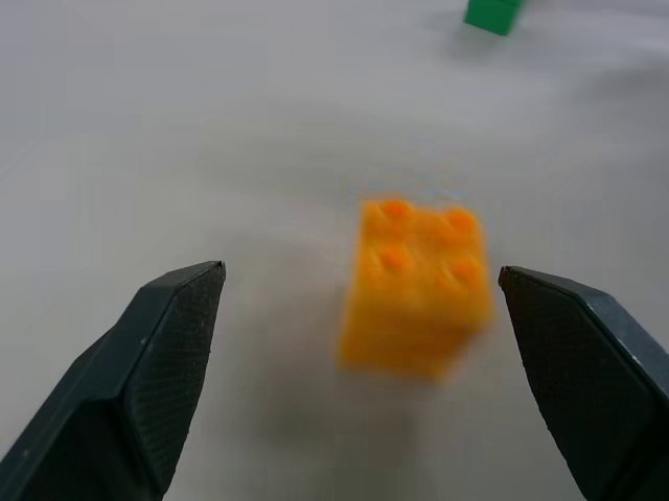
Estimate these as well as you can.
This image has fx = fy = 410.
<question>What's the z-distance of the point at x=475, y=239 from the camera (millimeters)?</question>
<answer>105</answer>
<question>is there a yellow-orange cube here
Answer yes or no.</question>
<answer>yes</answer>
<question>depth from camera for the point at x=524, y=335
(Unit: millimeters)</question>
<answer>90</answer>
